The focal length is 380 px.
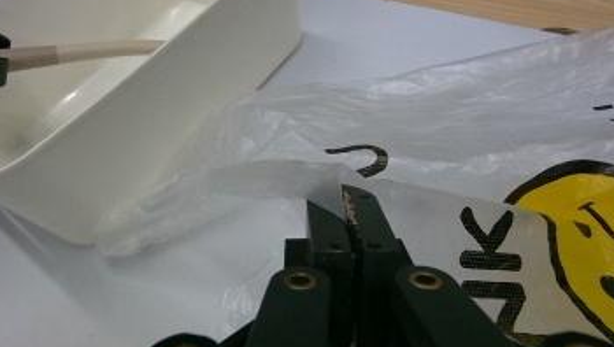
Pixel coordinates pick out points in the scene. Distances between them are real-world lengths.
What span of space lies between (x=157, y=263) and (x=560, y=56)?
30.6cm

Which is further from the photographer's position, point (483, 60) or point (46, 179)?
point (483, 60)

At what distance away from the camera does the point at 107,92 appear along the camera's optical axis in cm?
19.8

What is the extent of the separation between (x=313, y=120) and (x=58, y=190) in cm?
16.9

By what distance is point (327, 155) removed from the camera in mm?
266

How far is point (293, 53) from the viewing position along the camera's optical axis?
13.32 inches

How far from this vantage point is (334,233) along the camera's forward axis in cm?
8.6

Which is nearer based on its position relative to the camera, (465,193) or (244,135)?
(465,193)

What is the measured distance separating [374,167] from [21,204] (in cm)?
20.4

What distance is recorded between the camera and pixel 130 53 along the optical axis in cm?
31.4

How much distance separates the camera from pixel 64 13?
34.4cm

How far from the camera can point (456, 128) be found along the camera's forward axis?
0.250 m

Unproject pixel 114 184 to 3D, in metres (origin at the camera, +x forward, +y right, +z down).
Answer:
(0.233, -0.119, 0.007)

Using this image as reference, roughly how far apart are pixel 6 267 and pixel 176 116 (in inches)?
6.49

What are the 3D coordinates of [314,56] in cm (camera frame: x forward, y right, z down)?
(33.0, 0.7, -10.0)

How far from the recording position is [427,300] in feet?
0.205

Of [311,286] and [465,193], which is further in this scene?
[465,193]

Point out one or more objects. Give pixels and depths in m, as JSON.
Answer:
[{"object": "bin", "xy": [106, 148], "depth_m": 0.214}]
